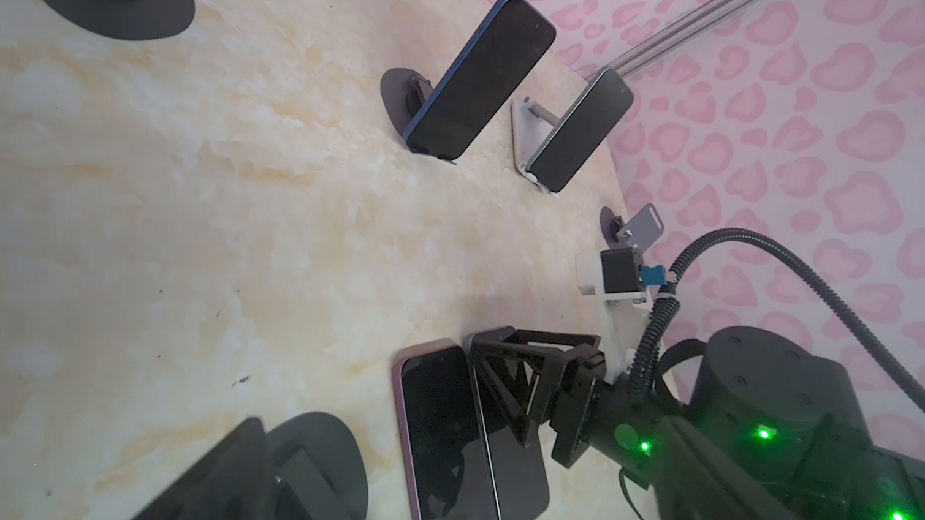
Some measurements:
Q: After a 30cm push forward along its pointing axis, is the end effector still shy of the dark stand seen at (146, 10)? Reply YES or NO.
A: NO
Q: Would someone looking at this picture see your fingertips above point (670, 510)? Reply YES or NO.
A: YES.
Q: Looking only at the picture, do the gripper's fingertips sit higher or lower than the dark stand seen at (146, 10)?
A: In the picture, the gripper's fingertips appear lower than the dark stand seen at (146, 10).
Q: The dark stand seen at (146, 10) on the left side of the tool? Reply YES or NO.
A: YES
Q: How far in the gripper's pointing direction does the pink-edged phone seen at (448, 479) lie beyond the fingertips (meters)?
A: 0.120m from the fingertips.
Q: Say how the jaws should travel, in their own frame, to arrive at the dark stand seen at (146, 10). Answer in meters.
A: Move 0.189m left, 0.076m up and 0.218m forward.
